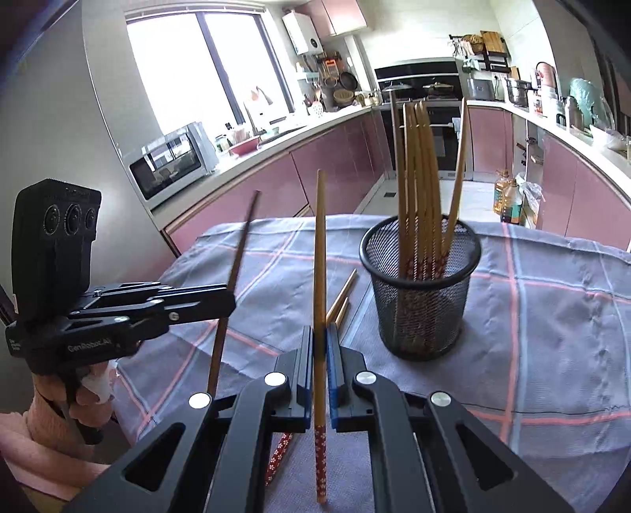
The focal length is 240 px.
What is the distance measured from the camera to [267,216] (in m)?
1.014

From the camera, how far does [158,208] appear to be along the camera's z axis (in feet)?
2.481

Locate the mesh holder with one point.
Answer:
[420, 300]

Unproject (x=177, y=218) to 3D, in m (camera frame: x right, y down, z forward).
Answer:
(-0.453, -0.180, 0.681)

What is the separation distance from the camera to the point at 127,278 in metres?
0.485

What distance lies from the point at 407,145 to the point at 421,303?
129mm

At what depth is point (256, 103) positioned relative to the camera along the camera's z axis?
1249mm

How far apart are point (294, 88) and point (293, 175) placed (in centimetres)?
146.8

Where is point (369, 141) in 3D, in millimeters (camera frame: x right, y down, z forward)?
(479, -1189, 1913)

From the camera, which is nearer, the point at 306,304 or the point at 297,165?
the point at 306,304

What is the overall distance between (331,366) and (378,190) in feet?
7.497

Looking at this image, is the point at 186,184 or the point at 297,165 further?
the point at 297,165

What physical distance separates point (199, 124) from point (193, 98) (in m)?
0.718

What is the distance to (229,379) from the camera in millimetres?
226

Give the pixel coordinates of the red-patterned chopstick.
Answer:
(320, 276)

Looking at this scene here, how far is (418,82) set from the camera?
1640 millimetres

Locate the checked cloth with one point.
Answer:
[552, 315]

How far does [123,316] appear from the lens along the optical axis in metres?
0.094

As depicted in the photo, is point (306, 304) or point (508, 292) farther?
point (306, 304)

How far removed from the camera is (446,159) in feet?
6.064
